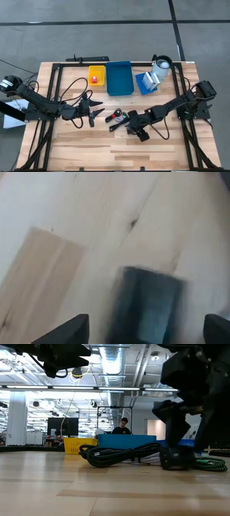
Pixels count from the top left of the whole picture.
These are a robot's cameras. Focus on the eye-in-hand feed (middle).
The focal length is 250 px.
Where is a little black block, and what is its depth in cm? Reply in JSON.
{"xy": [142, 311], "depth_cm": 13.5}
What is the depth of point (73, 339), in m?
0.08
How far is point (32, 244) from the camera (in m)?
0.15
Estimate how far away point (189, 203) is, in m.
0.15
